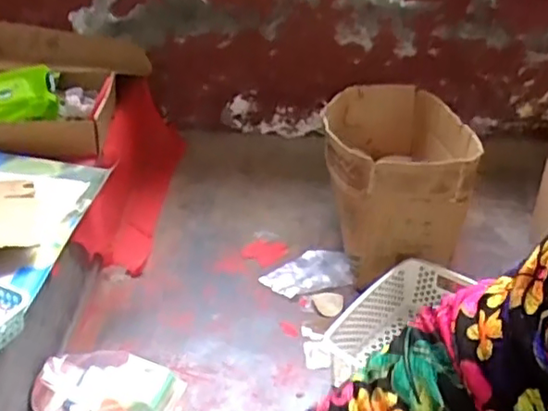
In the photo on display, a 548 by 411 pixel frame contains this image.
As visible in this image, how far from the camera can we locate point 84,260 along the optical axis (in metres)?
1.18

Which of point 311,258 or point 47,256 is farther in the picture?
point 311,258

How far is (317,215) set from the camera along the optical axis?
4.890 ft

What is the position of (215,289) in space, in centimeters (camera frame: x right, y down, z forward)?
(-11.3, 16.1, 119.9)

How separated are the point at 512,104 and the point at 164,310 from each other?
1183mm

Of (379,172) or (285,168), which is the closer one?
(379,172)

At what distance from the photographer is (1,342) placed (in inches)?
30.80

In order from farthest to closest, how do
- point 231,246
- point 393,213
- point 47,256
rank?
point 231,246, point 393,213, point 47,256

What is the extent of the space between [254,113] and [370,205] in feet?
2.53

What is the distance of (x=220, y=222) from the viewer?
1.50 meters

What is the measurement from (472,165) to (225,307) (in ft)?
1.72

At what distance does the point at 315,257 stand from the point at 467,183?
0.35m

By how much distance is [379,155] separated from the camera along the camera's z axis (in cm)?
155.1

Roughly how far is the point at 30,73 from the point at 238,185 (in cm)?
54.4

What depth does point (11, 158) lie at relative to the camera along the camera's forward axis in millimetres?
1232

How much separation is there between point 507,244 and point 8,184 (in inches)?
40.99

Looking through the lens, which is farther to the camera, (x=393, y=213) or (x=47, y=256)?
(x=393, y=213)

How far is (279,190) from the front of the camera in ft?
5.16

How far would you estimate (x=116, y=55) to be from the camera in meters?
1.75

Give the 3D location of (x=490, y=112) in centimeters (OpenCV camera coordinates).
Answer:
(62.7, -27.0, 176.6)

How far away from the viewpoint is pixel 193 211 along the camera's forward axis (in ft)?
4.91

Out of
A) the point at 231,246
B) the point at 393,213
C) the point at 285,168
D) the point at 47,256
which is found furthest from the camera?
the point at 285,168

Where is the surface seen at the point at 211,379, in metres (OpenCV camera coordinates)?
(-0.101, 0.284, 1.016)
